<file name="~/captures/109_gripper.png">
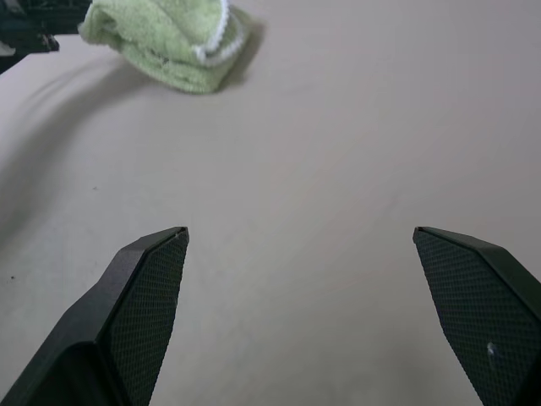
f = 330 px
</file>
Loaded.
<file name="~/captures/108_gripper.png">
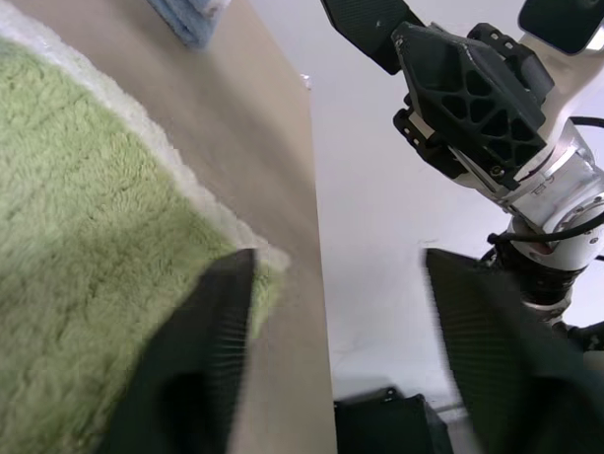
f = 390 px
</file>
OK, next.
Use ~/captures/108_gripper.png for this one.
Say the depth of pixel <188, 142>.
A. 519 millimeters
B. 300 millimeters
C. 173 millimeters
C.
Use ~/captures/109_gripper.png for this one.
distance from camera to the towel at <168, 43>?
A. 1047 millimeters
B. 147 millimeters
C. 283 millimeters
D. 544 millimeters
C.
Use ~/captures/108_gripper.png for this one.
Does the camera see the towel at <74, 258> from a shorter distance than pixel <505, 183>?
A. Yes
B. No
A.
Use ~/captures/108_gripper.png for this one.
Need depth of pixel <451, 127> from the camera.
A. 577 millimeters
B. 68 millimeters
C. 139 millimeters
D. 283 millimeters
C.
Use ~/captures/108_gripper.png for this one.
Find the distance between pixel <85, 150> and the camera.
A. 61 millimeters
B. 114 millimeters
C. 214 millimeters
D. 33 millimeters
B.
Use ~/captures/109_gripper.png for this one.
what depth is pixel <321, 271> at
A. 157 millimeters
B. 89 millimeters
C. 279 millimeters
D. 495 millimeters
A.
